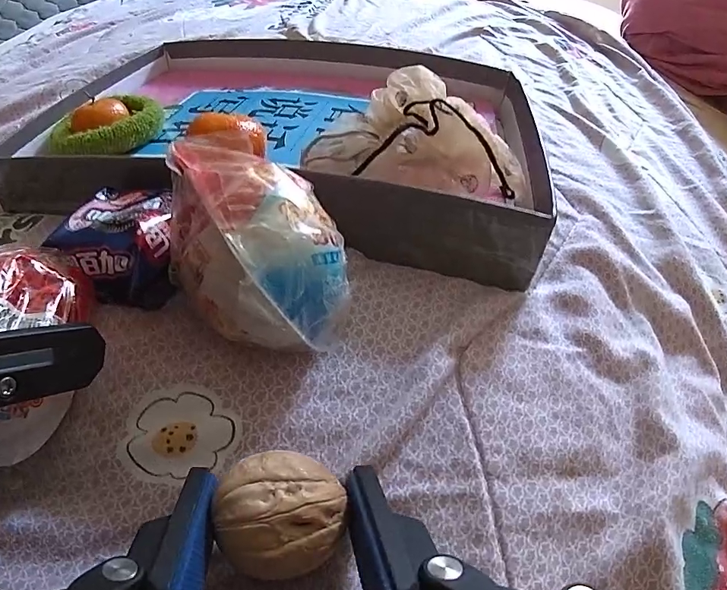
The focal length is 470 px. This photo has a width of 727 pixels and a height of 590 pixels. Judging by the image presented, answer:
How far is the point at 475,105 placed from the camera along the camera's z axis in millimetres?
326

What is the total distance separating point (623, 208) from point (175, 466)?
0.898ft

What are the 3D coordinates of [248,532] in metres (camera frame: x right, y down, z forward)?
(-0.024, 0.051, 0.089)

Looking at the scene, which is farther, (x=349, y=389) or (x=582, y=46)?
(x=582, y=46)

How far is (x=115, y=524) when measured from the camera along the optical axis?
0.10m

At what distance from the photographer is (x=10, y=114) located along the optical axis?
0.30 m

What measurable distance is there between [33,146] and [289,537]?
0.29 metres

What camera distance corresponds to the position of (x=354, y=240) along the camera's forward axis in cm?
19.3

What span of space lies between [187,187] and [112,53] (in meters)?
0.43

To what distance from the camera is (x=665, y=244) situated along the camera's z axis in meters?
0.22

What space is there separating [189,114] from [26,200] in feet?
0.42

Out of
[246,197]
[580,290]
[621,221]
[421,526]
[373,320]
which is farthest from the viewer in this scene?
[621,221]

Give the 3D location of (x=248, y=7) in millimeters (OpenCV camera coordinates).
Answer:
(-135, -399, 536)

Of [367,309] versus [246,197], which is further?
[367,309]

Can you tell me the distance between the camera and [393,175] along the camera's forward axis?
189mm

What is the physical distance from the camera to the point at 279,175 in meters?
0.14

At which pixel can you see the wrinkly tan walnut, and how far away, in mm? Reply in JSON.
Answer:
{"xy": [278, 515], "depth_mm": 92}

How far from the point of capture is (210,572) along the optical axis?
10.2 centimetres
